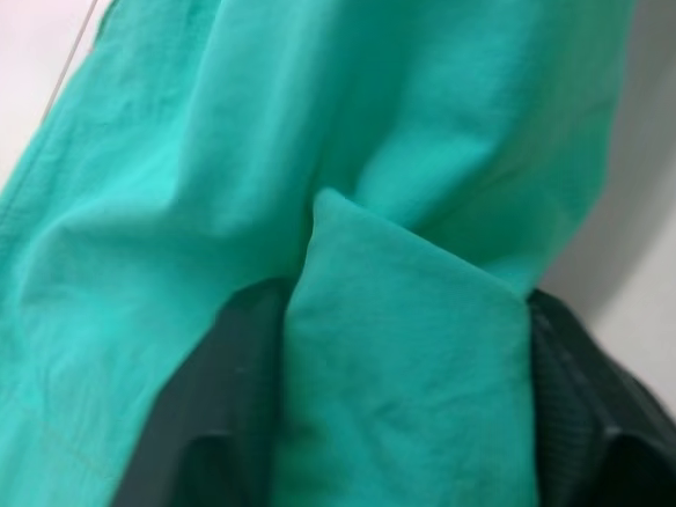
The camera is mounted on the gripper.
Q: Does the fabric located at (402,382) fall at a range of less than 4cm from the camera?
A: Nope.
